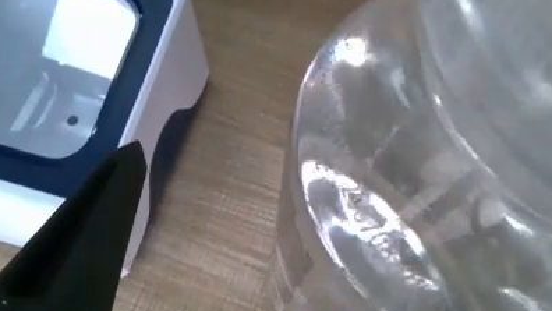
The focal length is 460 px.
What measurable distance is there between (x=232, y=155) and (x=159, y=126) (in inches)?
2.04

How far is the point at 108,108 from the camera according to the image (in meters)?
0.16

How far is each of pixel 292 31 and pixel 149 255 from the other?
5.60 inches

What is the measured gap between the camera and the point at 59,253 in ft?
0.27

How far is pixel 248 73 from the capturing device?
244 mm

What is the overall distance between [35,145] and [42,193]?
0.058 ft

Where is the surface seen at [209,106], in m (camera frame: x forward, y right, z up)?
(0.234, -0.033, 0.025)

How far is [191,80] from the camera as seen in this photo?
20.3cm

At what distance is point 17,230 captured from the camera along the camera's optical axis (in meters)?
0.16

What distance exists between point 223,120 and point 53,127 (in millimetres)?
90

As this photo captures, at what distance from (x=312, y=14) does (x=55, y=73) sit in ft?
0.49

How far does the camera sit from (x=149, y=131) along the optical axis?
0.17m

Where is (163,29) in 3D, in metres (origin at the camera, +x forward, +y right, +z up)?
(0.166, -0.040, 0.045)

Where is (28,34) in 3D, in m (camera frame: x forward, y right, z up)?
(0.169, -0.090, 0.044)

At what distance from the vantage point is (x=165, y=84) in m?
0.17

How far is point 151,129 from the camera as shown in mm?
171

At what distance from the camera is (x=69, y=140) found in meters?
0.15
